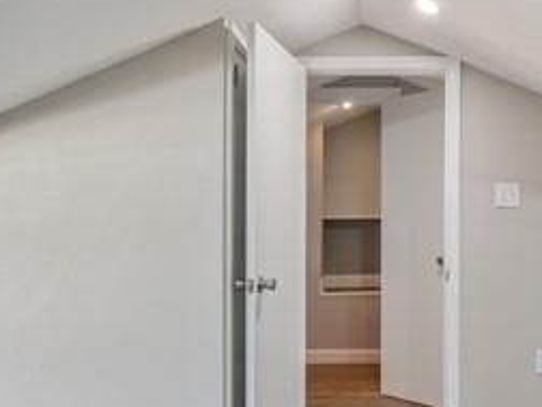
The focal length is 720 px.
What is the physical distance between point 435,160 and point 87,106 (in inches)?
88.4

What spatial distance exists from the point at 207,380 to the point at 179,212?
67 cm

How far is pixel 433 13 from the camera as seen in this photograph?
3.13 m

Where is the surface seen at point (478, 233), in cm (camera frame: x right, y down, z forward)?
(106, 15, 359)

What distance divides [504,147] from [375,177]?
7.88ft

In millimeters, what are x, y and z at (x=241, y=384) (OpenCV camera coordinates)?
(-117, 784, 3165)

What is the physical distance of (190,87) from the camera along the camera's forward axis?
295 centimetres

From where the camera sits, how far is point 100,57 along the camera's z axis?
2.80 meters

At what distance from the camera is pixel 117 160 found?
9.73ft

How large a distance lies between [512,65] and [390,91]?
1474 millimetres

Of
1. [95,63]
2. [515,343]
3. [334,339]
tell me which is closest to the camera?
[95,63]

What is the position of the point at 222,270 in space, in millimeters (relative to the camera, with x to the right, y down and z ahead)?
(-180, 264, 2899)

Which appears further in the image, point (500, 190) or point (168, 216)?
point (500, 190)

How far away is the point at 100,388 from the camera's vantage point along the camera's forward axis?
2.95 meters

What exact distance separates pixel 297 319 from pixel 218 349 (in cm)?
61

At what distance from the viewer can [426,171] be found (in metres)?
4.48

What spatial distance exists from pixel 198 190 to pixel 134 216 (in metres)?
0.27

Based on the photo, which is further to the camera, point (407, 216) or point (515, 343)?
point (407, 216)

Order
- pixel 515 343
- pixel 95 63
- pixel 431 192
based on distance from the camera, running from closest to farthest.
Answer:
pixel 95 63, pixel 515 343, pixel 431 192

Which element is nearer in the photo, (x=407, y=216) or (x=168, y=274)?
(x=168, y=274)

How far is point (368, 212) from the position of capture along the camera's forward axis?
235 inches

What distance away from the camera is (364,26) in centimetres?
370

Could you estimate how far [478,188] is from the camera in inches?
142
